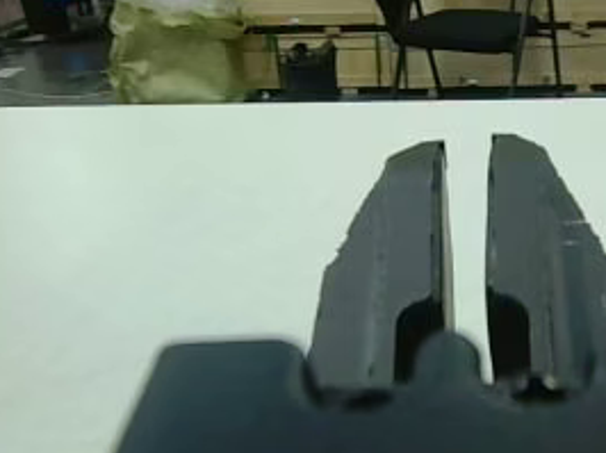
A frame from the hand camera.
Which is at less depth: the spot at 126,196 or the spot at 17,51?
The spot at 126,196, by the look of it.
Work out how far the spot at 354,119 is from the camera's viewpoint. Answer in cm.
The spot at 354,119 sits about 58.1 cm away.
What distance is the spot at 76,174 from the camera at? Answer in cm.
Its depth is about 53.4 cm.
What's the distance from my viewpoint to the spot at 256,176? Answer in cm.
It's roughly 49.4 cm from the lens.
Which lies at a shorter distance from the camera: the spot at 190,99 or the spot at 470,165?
The spot at 470,165 is closer.
